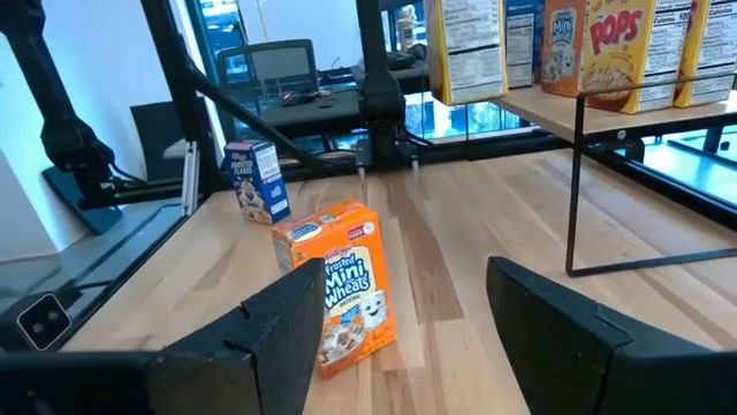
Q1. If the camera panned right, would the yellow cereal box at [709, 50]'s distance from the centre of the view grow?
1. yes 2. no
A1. 2. no

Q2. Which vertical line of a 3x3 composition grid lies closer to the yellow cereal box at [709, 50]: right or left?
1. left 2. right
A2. 2. right

